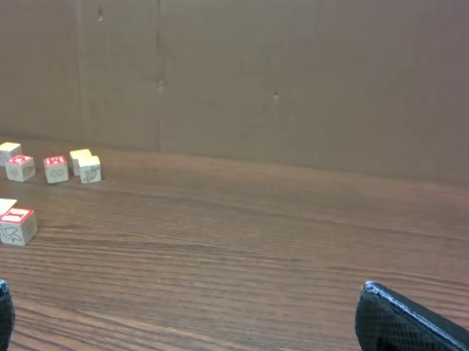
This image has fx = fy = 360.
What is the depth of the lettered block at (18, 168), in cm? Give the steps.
Real size ≈ 4.0 cm
Edges: (6, 168), (34, 168)
Size in the image = 34 - 6 = 28 px
Depth = focal length × real size / size in the image = 360 × 4.0 / 28 = 51.4 cm
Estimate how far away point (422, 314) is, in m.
0.073
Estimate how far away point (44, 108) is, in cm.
67.9
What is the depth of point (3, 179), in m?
0.545
